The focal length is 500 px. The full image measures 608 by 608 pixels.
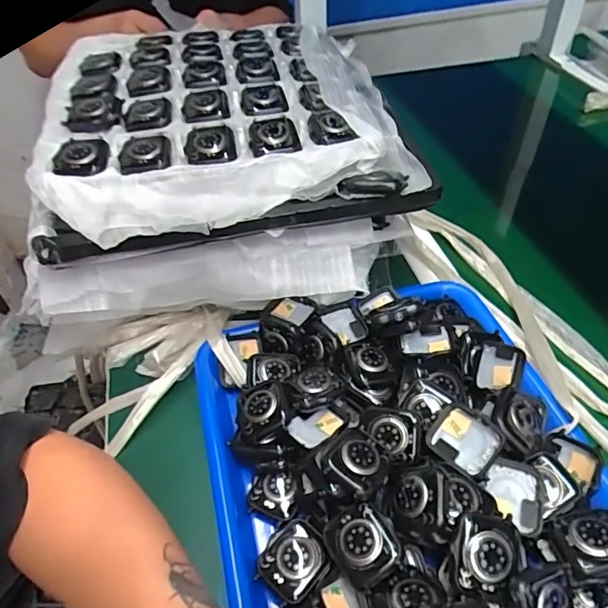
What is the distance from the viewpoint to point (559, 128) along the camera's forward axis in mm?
928

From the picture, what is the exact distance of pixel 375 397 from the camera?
38.1cm

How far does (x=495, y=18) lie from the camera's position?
1.427 meters

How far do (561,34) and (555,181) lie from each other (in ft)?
0.930

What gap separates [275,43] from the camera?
55.3 centimetres

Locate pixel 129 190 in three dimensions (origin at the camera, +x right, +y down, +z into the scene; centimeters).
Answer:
(-12.9, -8.4, 37.3)

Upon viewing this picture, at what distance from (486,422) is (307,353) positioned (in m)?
0.146

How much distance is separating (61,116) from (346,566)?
409 millimetres

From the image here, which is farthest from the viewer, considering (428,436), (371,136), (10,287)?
(10,287)

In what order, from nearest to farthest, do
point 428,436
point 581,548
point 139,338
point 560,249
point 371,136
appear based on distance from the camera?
point 581,548
point 428,436
point 371,136
point 139,338
point 560,249

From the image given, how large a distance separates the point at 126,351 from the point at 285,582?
0.789ft

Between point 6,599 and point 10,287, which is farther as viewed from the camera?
point 10,287

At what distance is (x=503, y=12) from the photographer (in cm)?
141.0

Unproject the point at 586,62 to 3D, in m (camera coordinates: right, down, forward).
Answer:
(0.459, -0.393, 0.821)

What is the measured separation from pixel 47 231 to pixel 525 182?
0.929 metres

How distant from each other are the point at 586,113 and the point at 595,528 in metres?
0.629

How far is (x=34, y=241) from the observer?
36.4 cm

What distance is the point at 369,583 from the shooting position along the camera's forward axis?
28.0cm

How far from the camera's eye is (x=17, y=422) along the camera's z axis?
1.022 feet

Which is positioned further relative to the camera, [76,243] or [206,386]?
[206,386]

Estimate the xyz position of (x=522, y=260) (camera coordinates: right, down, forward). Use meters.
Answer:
(0.507, -0.102, 1.171)

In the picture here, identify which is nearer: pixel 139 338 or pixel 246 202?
pixel 246 202

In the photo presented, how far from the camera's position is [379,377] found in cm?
37.8
